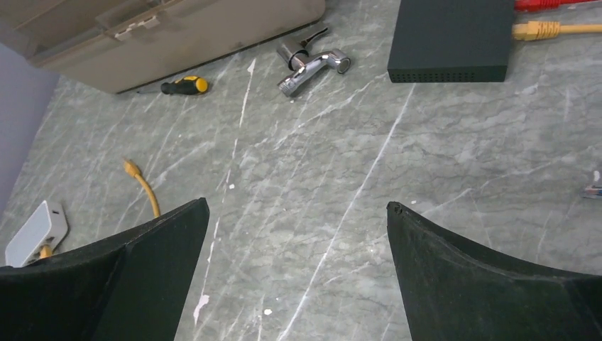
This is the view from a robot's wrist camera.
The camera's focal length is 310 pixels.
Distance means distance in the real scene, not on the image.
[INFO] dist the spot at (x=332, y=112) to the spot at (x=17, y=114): 65.0 cm
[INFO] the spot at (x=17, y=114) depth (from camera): 59.6 cm
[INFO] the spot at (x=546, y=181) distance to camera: 23.5 cm
